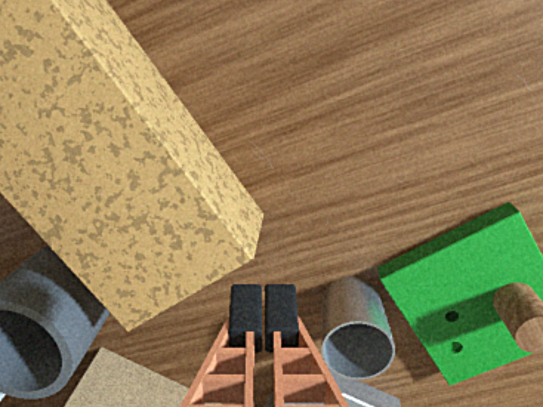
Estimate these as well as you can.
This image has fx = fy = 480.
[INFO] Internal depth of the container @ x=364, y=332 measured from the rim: 0.034 meters
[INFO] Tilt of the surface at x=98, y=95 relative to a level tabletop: 0°
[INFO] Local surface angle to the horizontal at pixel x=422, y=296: 0°
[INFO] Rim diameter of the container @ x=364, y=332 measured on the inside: 0.029 meters
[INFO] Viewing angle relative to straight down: 22°
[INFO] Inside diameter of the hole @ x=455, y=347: 0.007 meters
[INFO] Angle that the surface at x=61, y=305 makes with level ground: 89°
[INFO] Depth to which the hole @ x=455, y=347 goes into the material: 0.003 meters
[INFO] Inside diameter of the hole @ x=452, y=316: 0.006 meters
